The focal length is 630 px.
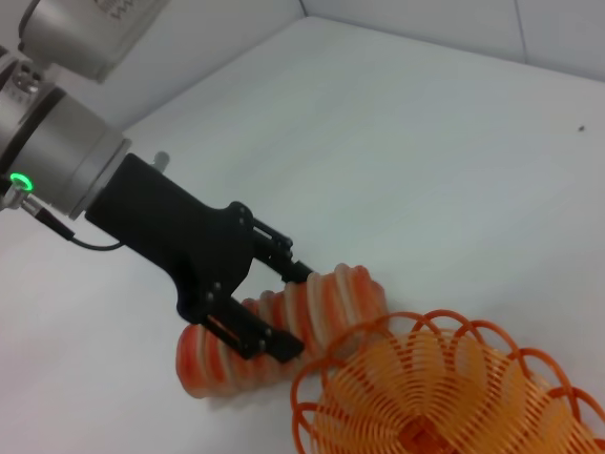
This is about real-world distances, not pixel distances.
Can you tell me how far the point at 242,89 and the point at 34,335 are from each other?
39.4 centimetres

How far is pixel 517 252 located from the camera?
41.6 centimetres

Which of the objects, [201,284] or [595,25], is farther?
[595,25]

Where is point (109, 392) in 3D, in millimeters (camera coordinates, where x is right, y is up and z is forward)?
(-144, -124, 480)

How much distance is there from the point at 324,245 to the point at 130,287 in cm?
18.9

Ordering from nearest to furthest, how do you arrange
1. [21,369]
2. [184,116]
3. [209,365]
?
[209,365], [21,369], [184,116]

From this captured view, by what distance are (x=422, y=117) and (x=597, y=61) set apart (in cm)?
15.0

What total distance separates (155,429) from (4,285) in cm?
33.0

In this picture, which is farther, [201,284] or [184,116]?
[184,116]

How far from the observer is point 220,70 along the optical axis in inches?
35.30

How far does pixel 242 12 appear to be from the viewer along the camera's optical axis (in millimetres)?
883

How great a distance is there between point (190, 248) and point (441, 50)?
1.449 ft

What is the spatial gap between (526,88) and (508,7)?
0.08 m

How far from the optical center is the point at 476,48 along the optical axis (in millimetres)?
642

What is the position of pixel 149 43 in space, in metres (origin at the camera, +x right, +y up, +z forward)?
(-0.201, 0.242, 0.850)

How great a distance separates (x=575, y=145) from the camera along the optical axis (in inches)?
18.64

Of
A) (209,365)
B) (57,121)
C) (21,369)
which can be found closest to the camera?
(57,121)

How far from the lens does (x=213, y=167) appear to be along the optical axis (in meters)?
0.68

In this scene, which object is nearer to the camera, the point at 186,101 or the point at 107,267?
the point at 107,267

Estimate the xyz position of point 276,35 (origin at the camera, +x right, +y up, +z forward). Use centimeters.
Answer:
(-3.6, 27.2, 91.0)

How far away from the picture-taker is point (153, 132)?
0.82 meters

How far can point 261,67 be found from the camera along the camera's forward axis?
84.2 cm

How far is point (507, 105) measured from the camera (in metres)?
0.55
